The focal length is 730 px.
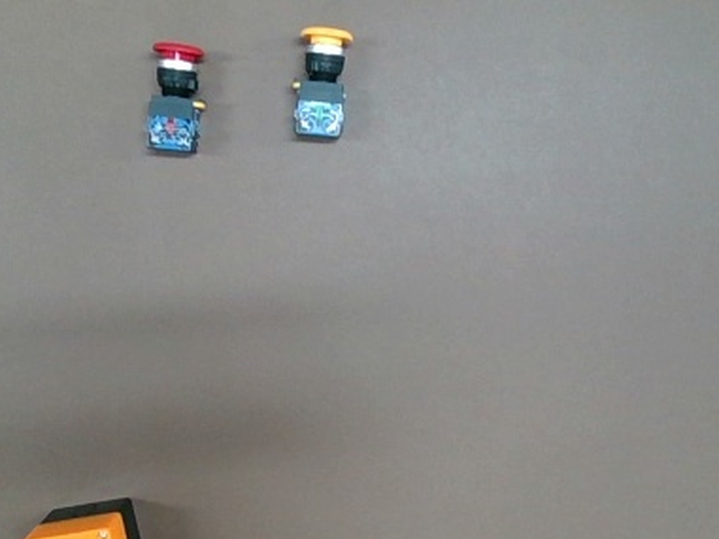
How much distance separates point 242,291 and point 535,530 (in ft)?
1.059

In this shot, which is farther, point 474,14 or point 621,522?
point 621,522

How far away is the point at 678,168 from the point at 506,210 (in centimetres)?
13.9

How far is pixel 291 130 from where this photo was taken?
0.580 m

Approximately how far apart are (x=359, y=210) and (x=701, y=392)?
1.062 ft

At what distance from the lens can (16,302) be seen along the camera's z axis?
586 millimetres

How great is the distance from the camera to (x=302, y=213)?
0.586 metres

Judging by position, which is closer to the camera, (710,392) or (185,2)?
(185,2)

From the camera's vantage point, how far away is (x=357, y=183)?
585 mm

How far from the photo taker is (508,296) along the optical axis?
596 millimetres

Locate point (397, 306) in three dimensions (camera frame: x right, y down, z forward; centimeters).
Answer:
(3.0, 3.1, 59.5)

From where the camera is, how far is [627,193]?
1.943 feet

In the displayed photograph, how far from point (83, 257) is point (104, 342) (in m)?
0.071

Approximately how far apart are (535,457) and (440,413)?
0.089 meters

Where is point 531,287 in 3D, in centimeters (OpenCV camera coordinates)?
(13.9, 1.5, 59.6)

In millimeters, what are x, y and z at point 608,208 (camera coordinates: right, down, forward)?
(198, -48, 593)

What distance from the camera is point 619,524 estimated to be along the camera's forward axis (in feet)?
2.024

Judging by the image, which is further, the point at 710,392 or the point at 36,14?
the point at 710,392

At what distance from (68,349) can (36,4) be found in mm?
268

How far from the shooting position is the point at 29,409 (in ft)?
1.947

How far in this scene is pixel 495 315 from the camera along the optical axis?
23.53 inches
